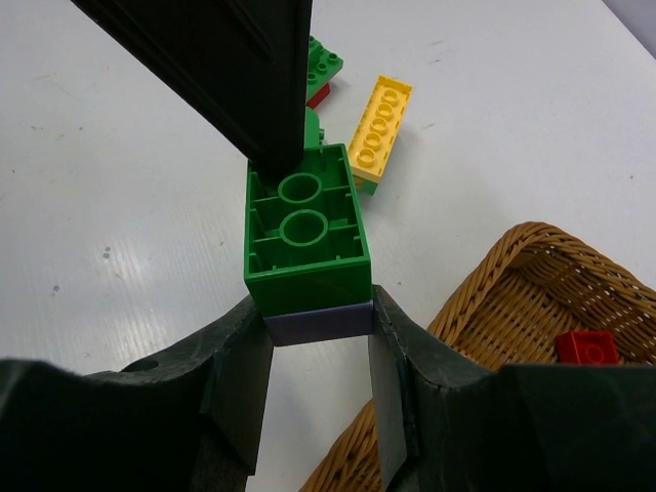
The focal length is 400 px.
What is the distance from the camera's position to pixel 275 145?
0.119 m

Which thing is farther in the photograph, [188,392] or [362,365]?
[362,365]

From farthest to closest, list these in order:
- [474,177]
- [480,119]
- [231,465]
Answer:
[480,119] > [474,177] > [231,465]

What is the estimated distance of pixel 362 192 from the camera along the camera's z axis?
1.134 ft

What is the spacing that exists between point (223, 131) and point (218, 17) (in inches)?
1.13

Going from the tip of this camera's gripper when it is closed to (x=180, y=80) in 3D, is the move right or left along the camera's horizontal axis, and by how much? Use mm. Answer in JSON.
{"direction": "left", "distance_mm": 33}

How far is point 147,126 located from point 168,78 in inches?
11.12

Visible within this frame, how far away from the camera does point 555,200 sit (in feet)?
1.206

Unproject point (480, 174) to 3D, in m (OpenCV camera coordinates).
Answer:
(0.133, -0.064, 0.368)

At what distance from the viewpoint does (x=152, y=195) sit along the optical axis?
32.1 centimetres

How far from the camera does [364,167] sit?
0.988ft

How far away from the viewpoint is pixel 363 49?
0.411m

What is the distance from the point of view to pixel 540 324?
0.310 metres

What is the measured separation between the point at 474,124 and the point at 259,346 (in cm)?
35.0

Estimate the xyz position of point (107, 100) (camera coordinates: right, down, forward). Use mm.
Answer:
(-201, -126, 350)

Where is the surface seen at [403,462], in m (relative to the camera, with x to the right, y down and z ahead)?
(0.011, 0.037, 0.067)

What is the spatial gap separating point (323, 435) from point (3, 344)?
0.223m

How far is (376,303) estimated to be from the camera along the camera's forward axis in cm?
12.1

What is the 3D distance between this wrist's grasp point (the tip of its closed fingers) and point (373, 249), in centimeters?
18.1

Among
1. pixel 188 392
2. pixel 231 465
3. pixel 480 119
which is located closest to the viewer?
pixel 188 392

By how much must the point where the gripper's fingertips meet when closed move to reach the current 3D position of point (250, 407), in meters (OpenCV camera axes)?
(-0.017, 0.024, -0.046)

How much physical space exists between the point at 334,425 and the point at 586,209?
29.5 centimetres

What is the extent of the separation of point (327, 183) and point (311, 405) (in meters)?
0.197

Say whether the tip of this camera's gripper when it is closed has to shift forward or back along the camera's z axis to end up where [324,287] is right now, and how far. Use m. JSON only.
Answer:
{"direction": "back", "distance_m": 0.040}

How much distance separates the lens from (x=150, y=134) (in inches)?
13.45

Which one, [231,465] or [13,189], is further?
[13,189]

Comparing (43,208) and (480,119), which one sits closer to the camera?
(43,208)
